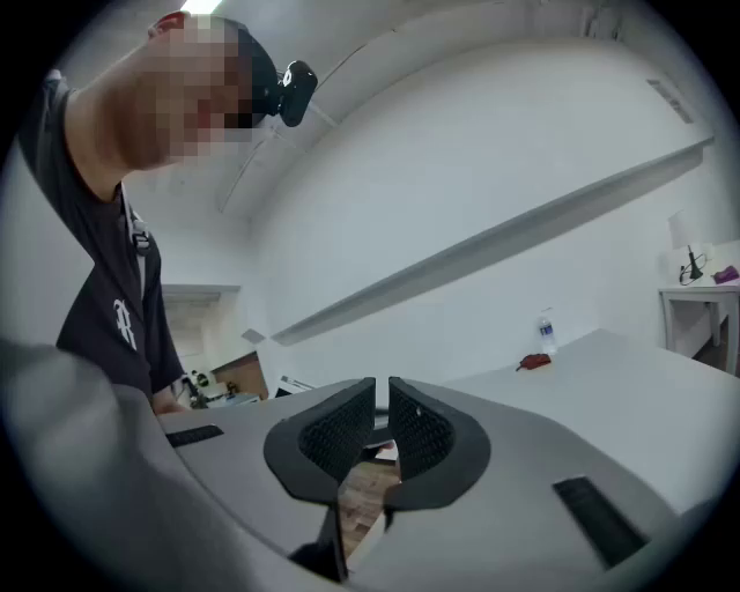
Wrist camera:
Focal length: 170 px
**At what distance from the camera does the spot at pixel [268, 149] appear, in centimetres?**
107.7 cm

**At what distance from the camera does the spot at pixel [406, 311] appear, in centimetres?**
102.5 cm

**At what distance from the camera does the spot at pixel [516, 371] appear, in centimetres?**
67.2 cm

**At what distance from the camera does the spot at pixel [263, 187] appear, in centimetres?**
144.0 cm

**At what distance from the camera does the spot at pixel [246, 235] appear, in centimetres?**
168.2 cm

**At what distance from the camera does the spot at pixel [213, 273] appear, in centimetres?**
130.9 cm

